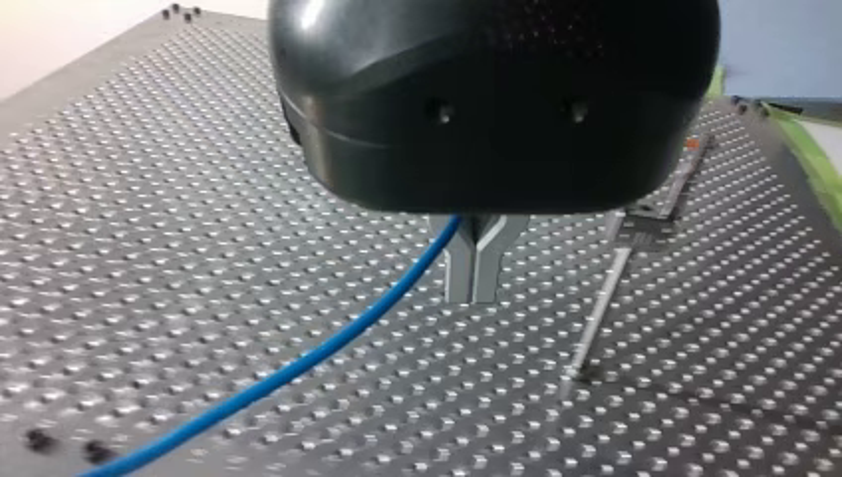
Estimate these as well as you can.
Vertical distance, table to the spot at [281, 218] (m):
0.000
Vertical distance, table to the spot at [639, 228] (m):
0.114
